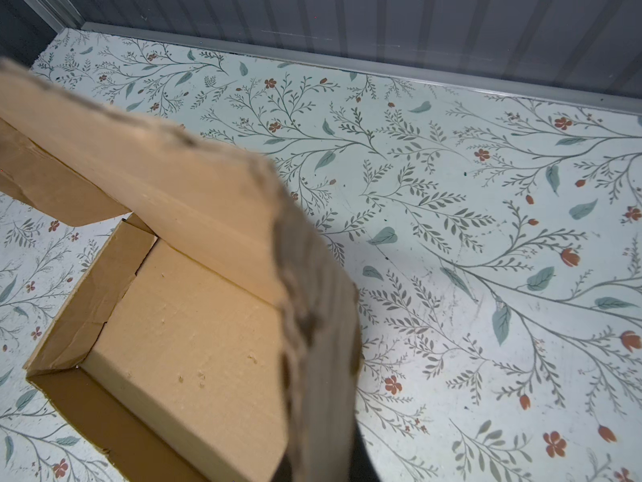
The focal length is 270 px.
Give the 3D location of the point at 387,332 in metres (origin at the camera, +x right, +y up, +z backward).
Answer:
(0.064, -0.082, -0.263)

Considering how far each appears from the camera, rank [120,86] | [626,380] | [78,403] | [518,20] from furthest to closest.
[120,86] → [518,20] → [78,403] → [626,380]

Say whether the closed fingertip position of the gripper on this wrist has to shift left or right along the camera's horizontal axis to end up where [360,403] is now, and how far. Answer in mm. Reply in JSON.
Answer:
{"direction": "right", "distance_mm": 35}

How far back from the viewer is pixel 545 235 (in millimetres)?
262

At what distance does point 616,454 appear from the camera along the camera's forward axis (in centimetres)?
20.6

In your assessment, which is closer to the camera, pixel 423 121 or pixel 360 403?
pixel 360 403

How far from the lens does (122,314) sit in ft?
1.030

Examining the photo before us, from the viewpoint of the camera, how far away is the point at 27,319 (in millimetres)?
345

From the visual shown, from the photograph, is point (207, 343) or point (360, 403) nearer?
point (360, 403)

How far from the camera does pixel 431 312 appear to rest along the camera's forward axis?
26.1 centimetres

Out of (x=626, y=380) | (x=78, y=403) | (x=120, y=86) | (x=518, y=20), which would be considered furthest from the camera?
(x=120, y=86)

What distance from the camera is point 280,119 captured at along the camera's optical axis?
0.367 m

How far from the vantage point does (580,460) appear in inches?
8.23

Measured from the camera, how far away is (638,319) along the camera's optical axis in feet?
0.748

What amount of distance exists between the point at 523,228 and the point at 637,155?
138 mm

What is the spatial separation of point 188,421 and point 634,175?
495 millimetres

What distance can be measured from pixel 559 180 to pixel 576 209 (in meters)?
0.031

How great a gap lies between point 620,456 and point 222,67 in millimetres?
597

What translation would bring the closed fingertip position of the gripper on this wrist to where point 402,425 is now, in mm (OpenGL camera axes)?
(70, -102, -142)

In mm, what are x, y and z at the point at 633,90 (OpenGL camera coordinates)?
(361, 162, -301)

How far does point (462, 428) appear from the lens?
0.751 feet

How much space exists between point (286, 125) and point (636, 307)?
1.312ft

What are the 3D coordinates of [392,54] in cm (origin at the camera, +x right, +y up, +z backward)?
(10.2, 24.9, -37.6)

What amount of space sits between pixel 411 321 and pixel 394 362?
0.127 feet

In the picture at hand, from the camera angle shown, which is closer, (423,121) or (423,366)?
(423,366)

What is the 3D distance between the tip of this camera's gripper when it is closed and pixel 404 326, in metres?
0.186

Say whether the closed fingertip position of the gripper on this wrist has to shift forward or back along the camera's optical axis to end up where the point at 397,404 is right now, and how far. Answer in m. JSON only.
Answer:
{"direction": "forward", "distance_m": 0.148}
